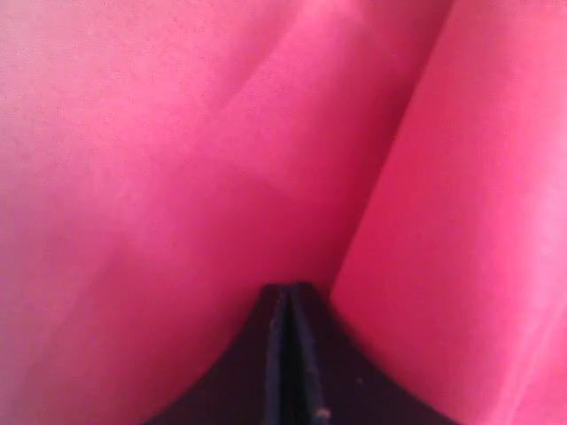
Work out how far point (256, 255) is from the camera's viewpoint. -> 11.4 centimeters
Could you figure out which of point (248, 332) and point (348, 408) is farther away? -> point (248, 332)
Distance from point (248, 332) to the fabric near (178, 133)? -> 4.9 centimeters
how about the fabric near (178, 133), is it farther than 6 centimeters from the camera
(yes/no) -> yes
Depth to point (159, 347), please. -> 11.3 centimeters
